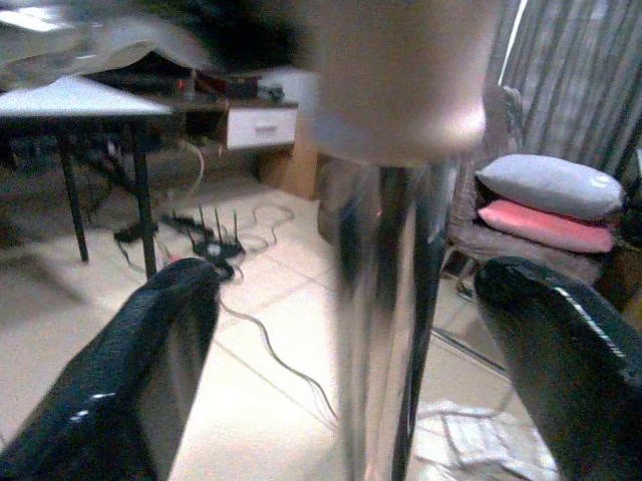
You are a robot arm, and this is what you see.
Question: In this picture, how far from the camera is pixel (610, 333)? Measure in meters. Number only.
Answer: 0.065

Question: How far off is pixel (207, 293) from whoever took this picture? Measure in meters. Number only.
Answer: 0.091

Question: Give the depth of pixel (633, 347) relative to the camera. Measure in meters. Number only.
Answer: 0.063

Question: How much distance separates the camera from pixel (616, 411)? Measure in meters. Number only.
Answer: 0.062

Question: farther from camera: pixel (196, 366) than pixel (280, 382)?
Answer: no

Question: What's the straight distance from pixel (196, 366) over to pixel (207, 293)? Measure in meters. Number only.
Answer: 0.016

